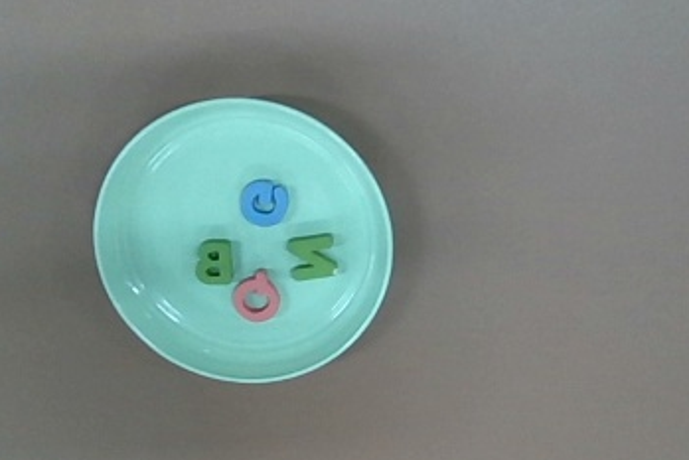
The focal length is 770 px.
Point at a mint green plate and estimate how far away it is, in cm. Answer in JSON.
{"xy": [176, 233], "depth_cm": 52.9}
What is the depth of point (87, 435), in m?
0.588
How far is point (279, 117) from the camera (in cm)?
49.2
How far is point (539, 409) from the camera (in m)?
0.578
